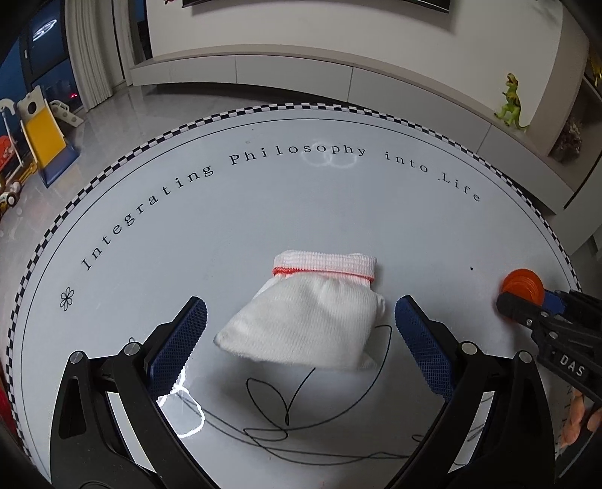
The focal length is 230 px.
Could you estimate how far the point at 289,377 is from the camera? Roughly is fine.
Roughly 12 cm.

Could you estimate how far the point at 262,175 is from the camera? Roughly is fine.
Roughly 21 cm.

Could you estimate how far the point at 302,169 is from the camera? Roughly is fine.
Roughly 22 cm.

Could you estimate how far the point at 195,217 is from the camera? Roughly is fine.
Roughly 18 cm.

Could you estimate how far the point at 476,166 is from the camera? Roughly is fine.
Roughly 26 cm.

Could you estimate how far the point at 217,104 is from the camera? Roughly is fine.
Roughly 127 cm.

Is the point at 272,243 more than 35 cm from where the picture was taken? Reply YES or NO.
NO.

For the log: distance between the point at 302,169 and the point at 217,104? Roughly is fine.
Roughly 146 cm.

